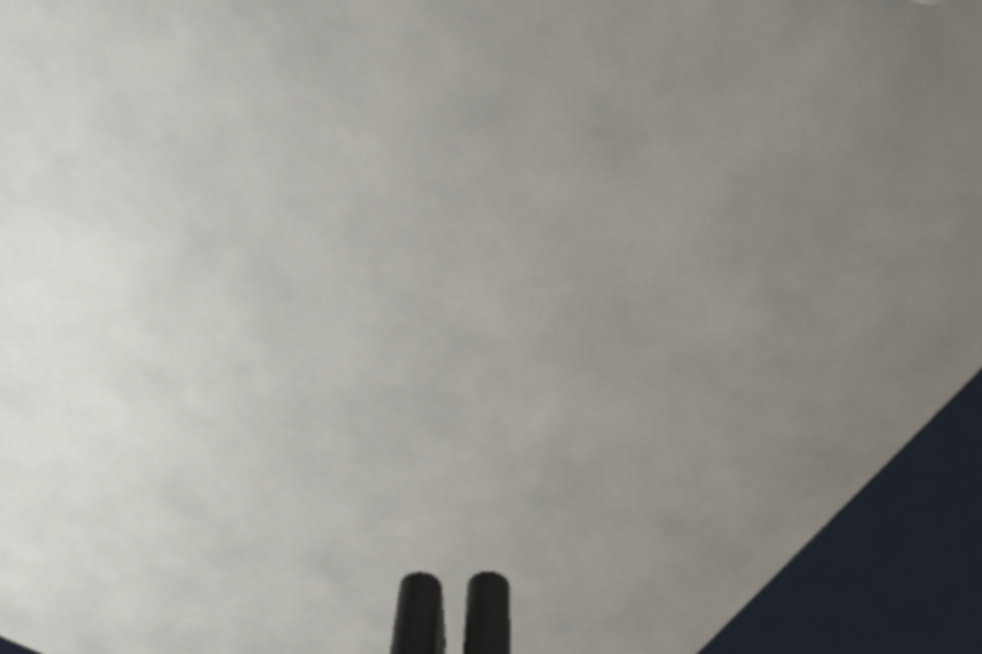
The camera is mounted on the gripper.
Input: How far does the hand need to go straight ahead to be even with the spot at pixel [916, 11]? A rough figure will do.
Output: roughly 38 centimeters
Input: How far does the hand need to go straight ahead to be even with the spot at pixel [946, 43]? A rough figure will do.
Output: roughly 38 centimeters
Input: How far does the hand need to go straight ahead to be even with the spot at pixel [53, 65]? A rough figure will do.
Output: roughly 39 centimeters
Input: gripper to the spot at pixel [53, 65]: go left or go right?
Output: left
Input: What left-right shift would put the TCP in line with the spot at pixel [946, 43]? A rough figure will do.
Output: right: 20 centimeters
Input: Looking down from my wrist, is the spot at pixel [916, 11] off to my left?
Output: no
